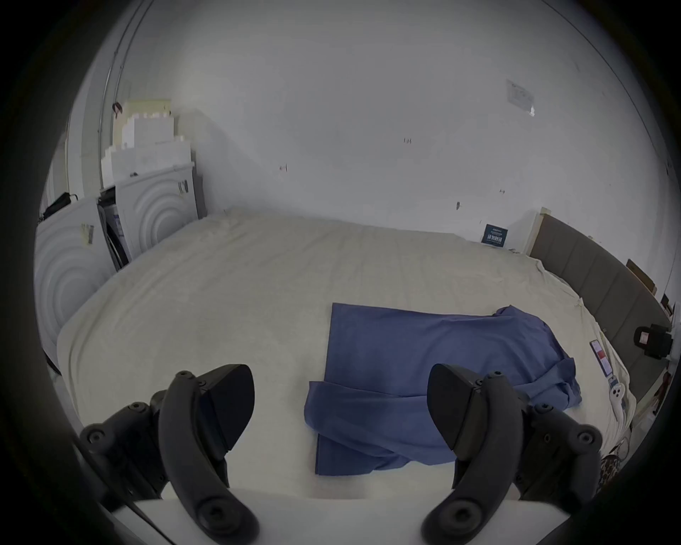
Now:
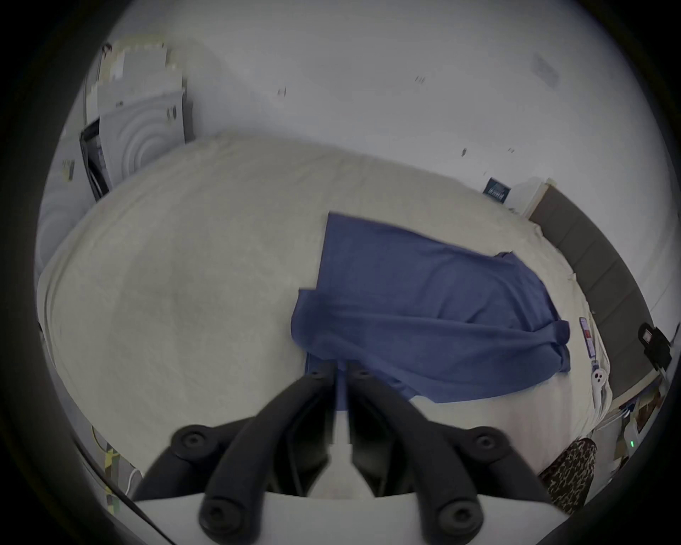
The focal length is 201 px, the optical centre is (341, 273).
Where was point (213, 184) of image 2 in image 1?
[227, 273]
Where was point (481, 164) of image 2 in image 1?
[475, 213]
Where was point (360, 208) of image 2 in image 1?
[361, 292]
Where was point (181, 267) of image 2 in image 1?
[207, 358]
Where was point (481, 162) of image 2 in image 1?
[475, 211]
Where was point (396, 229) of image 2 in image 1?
[394, 311]
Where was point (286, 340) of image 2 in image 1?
[300, 424]
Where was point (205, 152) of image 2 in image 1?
[217, 232]
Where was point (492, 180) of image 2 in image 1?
[488, 226]
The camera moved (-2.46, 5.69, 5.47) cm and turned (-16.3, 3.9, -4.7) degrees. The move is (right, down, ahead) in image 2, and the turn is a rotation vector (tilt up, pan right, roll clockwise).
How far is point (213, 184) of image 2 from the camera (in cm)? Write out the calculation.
Match in image 1: (227, 273)
Lens distortion: too large to triangulate
Depth ≈ 41.7 cm
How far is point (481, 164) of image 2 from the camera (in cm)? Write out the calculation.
Match in image 1: (475, 213)
Lens distortion: too large to triangulate
Depth ≈ 81.0 cm
